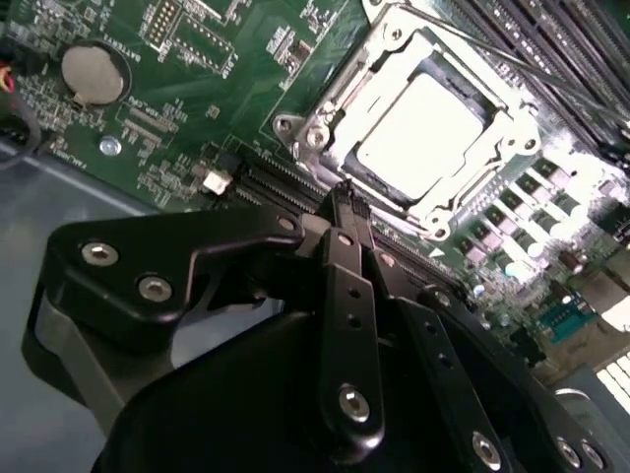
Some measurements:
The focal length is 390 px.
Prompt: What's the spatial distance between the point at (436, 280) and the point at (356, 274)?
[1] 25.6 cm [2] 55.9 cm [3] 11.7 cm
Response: [3]

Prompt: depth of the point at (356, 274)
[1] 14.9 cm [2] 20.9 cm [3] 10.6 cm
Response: [3]

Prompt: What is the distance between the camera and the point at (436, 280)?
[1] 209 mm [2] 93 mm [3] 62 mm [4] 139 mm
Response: [1]

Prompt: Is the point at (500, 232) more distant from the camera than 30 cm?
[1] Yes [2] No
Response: [2]

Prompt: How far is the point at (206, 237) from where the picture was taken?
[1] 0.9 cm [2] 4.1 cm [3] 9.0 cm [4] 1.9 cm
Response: [3]

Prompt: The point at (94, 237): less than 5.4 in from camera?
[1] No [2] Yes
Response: [2]

